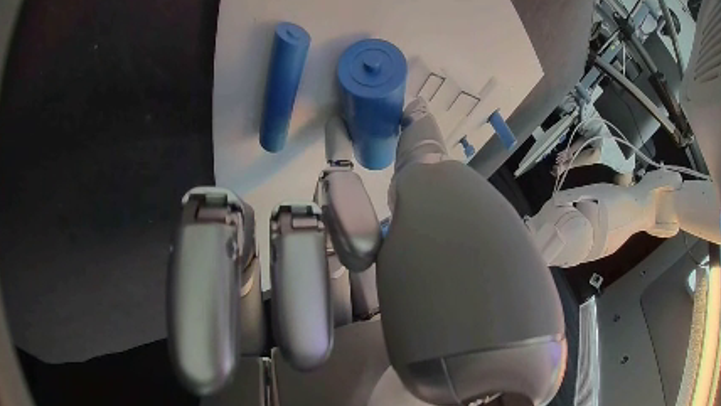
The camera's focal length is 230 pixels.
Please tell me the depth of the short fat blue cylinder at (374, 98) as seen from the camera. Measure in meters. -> 0.093 meters
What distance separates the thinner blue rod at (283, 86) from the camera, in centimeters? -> 8.2 centimeters
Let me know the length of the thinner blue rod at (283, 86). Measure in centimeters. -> 4.8 centimeters
